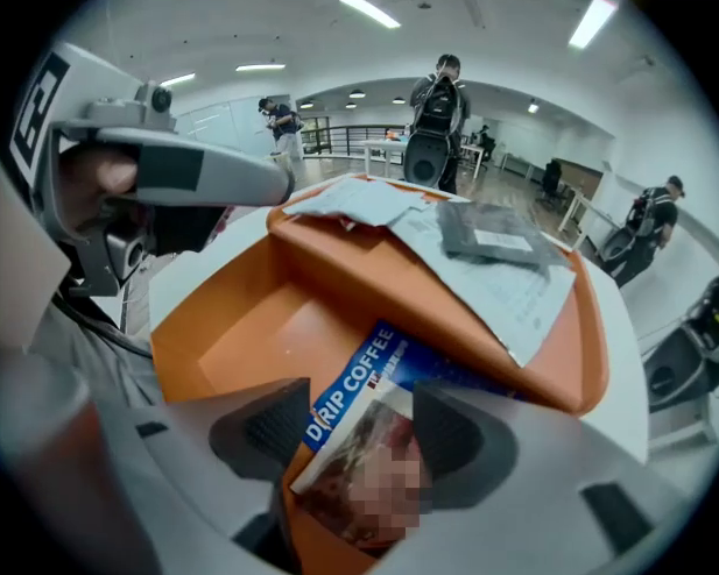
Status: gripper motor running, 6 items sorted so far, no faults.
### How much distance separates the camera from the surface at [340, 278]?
Roughly 110 millimetres.

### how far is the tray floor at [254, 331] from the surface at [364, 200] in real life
Roughly 142 millimetres.

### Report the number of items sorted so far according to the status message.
6 items

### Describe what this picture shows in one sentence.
A gripper reaches over a blue and white drip coffee packet in an orange bin, next to another orange bin with flat grey and white packages on it, in a bright room with several people in the background.

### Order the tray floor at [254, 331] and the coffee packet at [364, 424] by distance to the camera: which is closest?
The coffee packet.

